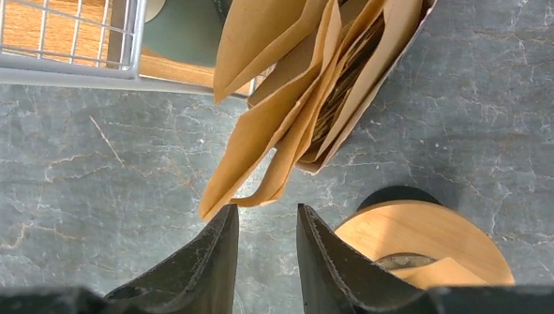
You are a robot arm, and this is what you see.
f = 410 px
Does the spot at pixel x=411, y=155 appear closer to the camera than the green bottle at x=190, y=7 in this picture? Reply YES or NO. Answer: NO.
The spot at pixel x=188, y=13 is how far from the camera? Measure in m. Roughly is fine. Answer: 0.26
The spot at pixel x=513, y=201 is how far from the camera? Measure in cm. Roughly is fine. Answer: 35
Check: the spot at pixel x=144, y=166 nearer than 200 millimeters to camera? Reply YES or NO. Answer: NO.
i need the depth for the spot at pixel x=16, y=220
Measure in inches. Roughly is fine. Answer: 20
